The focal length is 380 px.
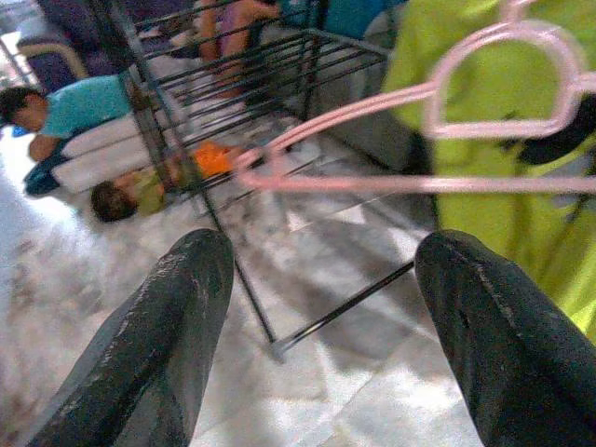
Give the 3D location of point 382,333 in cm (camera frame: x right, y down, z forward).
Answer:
(19.2, 26.2, 89.7)

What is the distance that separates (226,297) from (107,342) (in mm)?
42

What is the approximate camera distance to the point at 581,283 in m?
0.437

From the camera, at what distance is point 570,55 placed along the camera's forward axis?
1.171 ft

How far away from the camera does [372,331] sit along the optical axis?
90.3 centimetres

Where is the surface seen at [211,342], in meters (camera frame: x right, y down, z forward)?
(-0.020, 0.026, 0.084)

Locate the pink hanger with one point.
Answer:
[447,129]

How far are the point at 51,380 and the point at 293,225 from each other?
2.441ft

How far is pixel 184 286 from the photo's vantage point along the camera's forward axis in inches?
2.77

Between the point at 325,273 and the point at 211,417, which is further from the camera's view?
the point at 325,273

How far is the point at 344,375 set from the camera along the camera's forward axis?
2.742 ft

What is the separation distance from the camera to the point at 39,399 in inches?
34.28

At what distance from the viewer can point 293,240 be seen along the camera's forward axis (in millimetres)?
1152

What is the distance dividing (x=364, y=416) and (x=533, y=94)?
660 millimetres

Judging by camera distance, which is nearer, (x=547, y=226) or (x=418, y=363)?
(x=547, y=226)

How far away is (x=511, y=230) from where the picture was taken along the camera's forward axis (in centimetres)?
50.0

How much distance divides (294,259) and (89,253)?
2.190 feet

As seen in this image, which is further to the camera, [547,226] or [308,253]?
[308,253]
